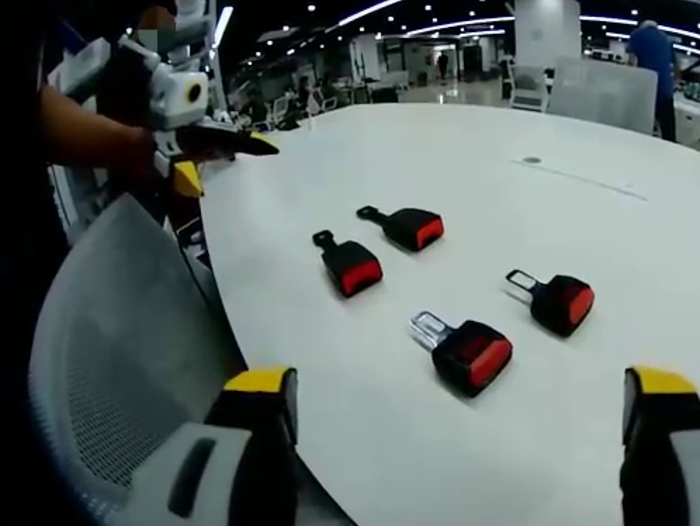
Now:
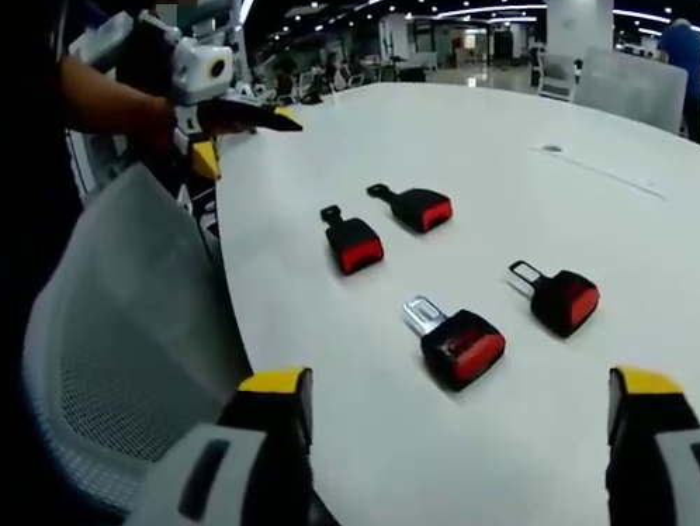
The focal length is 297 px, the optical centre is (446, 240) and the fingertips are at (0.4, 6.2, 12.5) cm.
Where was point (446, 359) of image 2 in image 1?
[458, 368]
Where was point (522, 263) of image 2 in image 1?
[517, 272]
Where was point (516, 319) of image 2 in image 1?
[518, 325]
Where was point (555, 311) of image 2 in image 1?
[554, 314]
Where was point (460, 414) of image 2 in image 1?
[475, 419]
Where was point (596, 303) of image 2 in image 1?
[591, 302]
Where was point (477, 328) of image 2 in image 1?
[485, 336]
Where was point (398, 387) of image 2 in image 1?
[411, 399]
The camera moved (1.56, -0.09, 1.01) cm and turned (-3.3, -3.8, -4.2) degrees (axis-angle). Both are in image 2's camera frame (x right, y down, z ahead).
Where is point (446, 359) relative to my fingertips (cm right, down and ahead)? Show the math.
Match in image 1: (458, 368)
Lens distortion: small
With the camera's turn undone = (458, 368) rotated by (3.3, 3.8, 4.2) degrees = (469, 350)
Parallax in x = 469 - 446 = 23 px
Pixels from centre = 469 - 446 = 23 px
Depth = (focal length * move right - pixels from centre * move ahead) / parallax = (297 * 1.56 - 23 * 1.01) / 23 = (463.32 - 23.23) / 23 = 440.09 / 23 = 19.1 cm
Right of the camera: about 0.0 cm
Down from the camera: about 8.1 cm
Offset = (right, down, depth) - fingertips = (0.0, 8.1, 19.1) - (0.4, 6.2, 12.5) = (-0.4, 1.9, 6.6) cm
Between the fingers? no
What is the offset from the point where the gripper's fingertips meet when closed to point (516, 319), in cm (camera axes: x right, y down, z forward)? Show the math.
Match in image 1: (518, 325)
Lens distortion: small
With the camera's turn undone = (518, 325) rotated by (3.3, 3.8, 4.2) degrees = (532, 314)
Parallax in x = 532 - 516 = 16 px
Pixels from centre = 532 - 446 = 86 px
Depth = (focal length * move right - pixels from centre * move ahead) / parallax = (297 * 1.56 - 86 * 1.01) / 16 = (463.32 - 86.86) / 16 = 376.46 / 16 = 23.5 cm
Right of the camera: about 5.8 cm
Down from the camera: about 6.6 cm
Offset = (right, down, depth) - fingertips = (5.8, 6.6, 23.5) - (0.4, 6.2, 12.5) = (5.4, 0.4, 11.0) cm
Between the fingers? no
